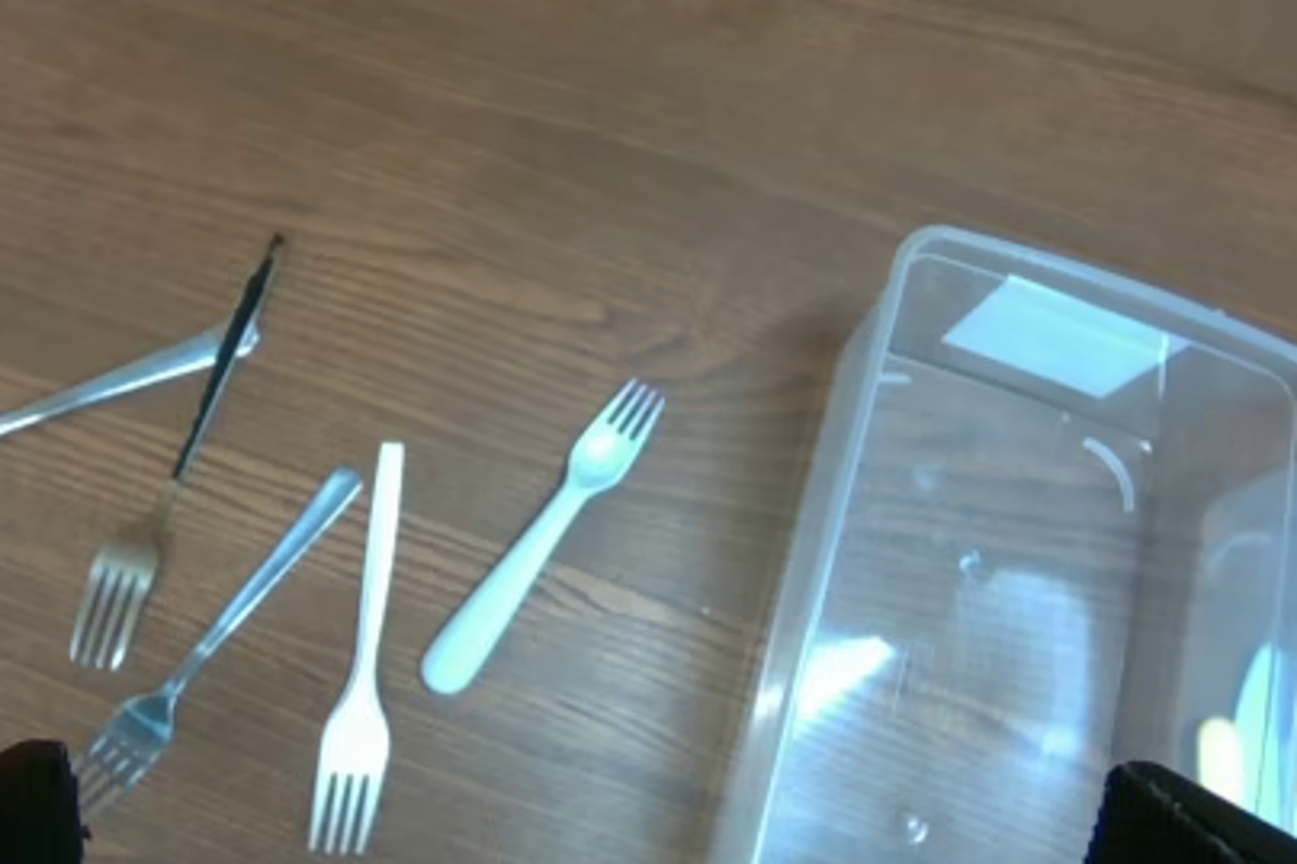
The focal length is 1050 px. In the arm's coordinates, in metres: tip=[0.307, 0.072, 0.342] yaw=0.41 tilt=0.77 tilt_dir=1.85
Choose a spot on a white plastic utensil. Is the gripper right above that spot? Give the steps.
White plastic utensil: pixel (611, 441)
Where the gripper would land: (474, 762)
Error right in the image ~ 0.055 m
Error up in the image ~ 0.137 m
Image right, in the arm's axes = (cos(yaw), sin(yaw)) = (cos(0.41), sin(0.41)) = (0.917, 0.399)
Image up, in the arm's axes = (-sin(yaw), cos(yaw)) = (-0.399, 0.917)
Move = error right * image right + error up * image up = 0.055 * (0.917, 0.399) + 0.137 * (-0.399, 0.917) = (-0.004, 0.148) m
New position = tip + move = (0.307, 0.072) + (-0.004, 0.148) = (0.303, 0.220) m
Distance to move = sqrt((-0.004)**2 + 0.148**2) = 0.148 m
Lined up (within 0.02 m)? 0.148 >= 0.02, so no
